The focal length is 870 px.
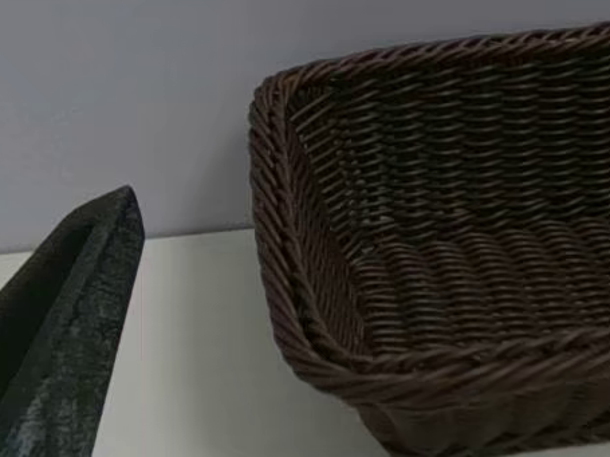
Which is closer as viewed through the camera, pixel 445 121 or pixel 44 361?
pixel 44 361

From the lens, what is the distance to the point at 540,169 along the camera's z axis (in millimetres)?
436

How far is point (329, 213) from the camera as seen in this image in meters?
0.421

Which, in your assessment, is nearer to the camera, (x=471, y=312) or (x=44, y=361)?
(x=44, y=361)

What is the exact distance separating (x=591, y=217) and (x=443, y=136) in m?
0.094

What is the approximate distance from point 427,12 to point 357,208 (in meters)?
0.102

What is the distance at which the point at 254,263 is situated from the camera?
0.476m

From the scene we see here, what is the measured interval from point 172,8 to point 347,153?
10.6 cm

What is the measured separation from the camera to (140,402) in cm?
41.0

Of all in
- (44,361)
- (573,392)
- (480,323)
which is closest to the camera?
(44,361)

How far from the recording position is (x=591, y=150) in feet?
1.421

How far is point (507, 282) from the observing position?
0.418 metres

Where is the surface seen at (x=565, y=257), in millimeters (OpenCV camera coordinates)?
(132, 15, 425)

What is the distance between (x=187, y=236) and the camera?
0.501m

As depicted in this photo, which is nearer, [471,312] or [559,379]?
[559,379]

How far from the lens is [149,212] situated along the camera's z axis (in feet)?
1.612

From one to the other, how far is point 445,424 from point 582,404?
0.055m

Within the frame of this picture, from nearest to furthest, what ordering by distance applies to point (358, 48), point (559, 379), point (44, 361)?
point (44, 361), point (559, 379), point (358, 48)

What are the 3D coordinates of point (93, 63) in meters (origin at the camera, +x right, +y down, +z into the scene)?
(-0.101, -0.080, 0.433)

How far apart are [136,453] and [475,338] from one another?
0.160 meters

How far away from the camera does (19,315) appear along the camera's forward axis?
96 millimetres

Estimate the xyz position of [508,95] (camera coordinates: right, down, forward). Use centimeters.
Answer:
(10.0, -6.5, 41.6)

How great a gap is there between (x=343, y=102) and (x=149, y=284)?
14.8 centimetres
